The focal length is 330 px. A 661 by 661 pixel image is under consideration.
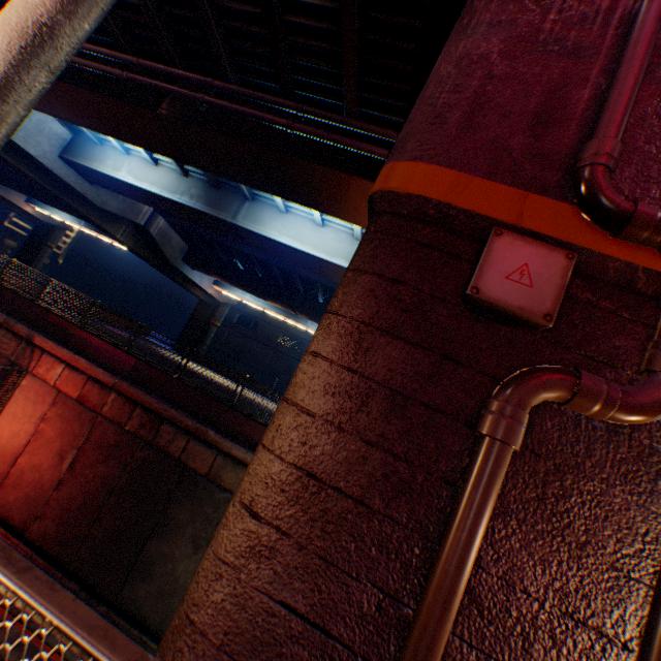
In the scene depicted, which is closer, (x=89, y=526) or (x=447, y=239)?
(x=447, y=239)

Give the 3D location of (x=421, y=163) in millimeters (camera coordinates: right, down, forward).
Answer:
(791, -1444, 2861)

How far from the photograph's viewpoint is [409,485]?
2.27 m

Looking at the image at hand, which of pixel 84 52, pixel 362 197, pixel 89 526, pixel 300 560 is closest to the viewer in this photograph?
pixel 300 560

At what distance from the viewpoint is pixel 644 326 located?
7.72ft

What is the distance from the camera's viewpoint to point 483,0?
3.30 m

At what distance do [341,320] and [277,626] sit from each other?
6.93 feet

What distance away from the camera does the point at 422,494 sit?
224 cm

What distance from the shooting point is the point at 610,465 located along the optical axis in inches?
85.0

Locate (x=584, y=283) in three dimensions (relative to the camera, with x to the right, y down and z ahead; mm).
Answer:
(1901, -352, 2479)

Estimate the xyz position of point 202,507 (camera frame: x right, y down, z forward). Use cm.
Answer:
(-425, 590, 1102)

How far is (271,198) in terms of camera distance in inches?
548

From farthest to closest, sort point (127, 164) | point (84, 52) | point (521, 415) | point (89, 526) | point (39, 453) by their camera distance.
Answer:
point (127, 164) > point (39, 453) > point (89, 526) > point (84, 52) > point (521, 415)

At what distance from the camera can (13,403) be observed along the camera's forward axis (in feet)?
42.0

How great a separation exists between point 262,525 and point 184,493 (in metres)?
10.8

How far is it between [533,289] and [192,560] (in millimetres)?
12761

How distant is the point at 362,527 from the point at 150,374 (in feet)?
41.3

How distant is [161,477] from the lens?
11438mm

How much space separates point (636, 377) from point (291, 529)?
2596 mm

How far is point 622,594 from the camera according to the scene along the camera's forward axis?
1.98 metres

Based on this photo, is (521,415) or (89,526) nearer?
(521,415)

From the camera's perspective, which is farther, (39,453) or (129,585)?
(39,453)

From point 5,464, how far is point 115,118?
12873 millimetres
